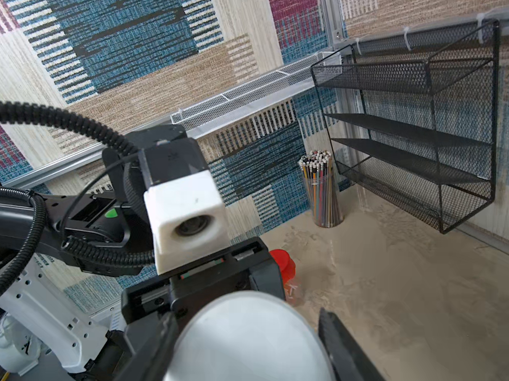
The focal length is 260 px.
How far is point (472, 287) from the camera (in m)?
0.457
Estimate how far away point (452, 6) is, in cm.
43.5
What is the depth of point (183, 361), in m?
0.082
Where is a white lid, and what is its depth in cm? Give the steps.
Pixel: (249, 364)
Edges: (174, 353), (326, 353)
Apparent size = 326 - 174 = 152 px
True size: about 4.9 cm
Distance = focal length * true size / apparent size = 260 * 4.9 / 152 = 8.4 cm
